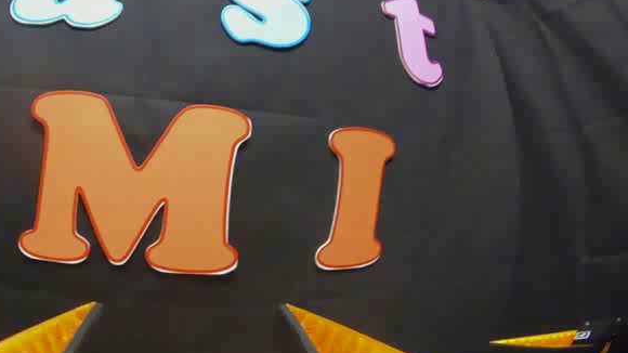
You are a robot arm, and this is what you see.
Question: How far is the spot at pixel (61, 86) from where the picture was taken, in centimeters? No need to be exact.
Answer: 45 centimeters or so.

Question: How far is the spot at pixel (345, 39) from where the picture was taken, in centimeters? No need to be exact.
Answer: 67 centimeters or so.

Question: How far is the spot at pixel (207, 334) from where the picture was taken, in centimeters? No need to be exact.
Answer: 57 centimeters or so.

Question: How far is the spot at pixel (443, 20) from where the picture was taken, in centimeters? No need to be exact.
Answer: 81 centimeters or so.

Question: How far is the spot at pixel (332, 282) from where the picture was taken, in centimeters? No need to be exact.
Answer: 67 centimeters or so.

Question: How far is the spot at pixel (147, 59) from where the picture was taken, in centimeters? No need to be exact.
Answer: 51 centimeters or so.

